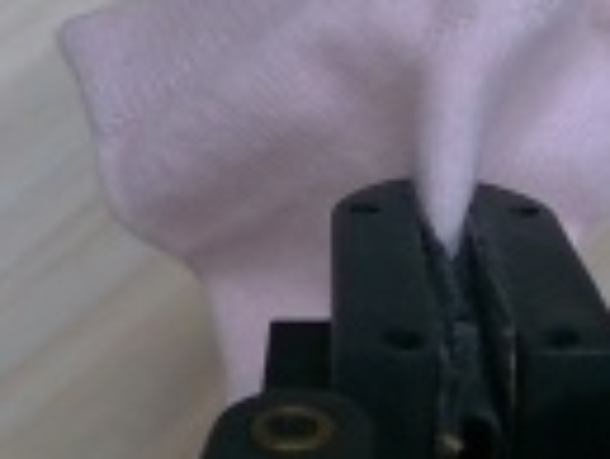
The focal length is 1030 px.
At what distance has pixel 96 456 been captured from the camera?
0.560 ft

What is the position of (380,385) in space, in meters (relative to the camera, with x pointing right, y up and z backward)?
(0.006, -0.012, -0.080)

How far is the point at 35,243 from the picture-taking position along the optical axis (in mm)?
179

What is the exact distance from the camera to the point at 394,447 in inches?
3.13

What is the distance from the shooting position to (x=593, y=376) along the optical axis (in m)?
0.079

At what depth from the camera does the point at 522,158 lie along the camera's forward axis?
140 mm

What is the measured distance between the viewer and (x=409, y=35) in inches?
4.68

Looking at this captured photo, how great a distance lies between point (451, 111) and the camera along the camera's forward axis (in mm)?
114

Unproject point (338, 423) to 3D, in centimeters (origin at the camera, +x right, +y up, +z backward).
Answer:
(0.2, -1.4, -7.3)

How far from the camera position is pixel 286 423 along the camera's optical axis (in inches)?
2.93

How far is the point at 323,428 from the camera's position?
0.240ft

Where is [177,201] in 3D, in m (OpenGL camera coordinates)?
(-0.017, 0.004, -0.140)

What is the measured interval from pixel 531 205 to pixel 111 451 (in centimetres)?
9.0
